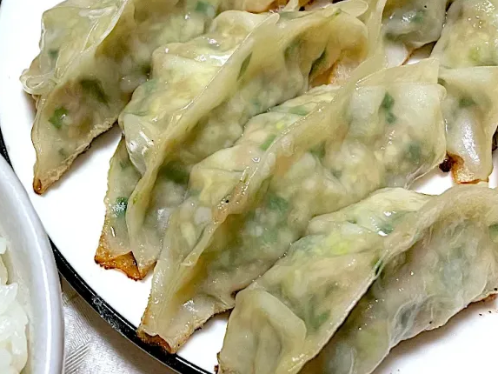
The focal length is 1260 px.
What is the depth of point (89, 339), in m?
0.271
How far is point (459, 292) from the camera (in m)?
0.253
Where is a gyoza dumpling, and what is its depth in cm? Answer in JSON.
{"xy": [289, 190], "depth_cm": 26.8}
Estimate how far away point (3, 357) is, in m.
0.224
